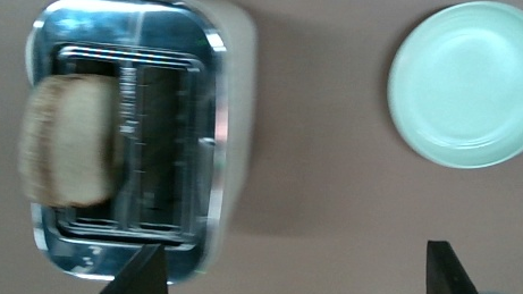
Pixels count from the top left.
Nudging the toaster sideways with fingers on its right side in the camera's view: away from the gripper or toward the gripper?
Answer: away from the gripper
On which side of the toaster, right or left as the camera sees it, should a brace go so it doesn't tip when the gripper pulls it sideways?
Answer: right
